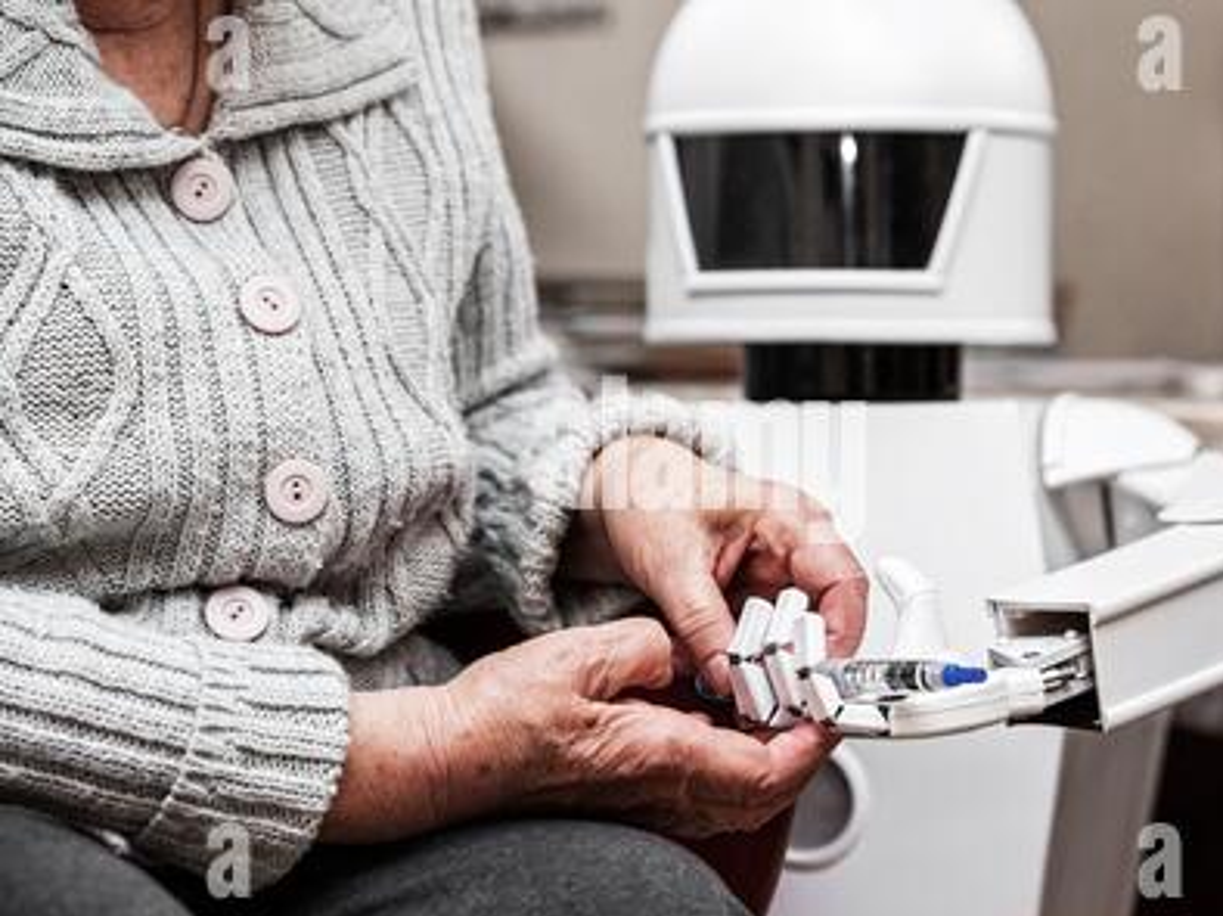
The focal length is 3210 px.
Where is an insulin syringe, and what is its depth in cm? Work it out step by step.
Pixel: (898, 675)
Opposite edges: (821, 675), (988, 675)
Size in the image = 988 - 821 = 167 px
Actual size ≈ 6.0 cm
Distance = focal length · actual size / size in the image = 3210 · 6.0 / 167 = 115.3 cm
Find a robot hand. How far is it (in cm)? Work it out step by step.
Pixel: (895, 681)
Opposite edges: (731, 659), (1087, 678)
Size in the image = √((1087 - 731)² + (678 - 659)²) = 357 px
Actual size ≈ 12.9 cm
Distance = focal length · actual size / size in the image = 3210 · 12.9 / 357 = 116.0 cm
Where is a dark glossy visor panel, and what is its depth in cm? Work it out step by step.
Pixel: (817, 200)
Opposite edges: (687, 203), (954, 187)
Size in the image = √((954 - 687)² + (203 - 187)²) = 267 px
Actual size ≈ 12.7 cm
Distance = focal length · actual size / size in the image = 3210 · 12.7 / 267 = 152.7 cm
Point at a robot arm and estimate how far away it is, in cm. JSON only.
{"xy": [1094, 610], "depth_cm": 117.4}
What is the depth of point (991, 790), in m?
1.556
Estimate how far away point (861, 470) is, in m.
1.494
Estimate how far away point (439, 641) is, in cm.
136.1
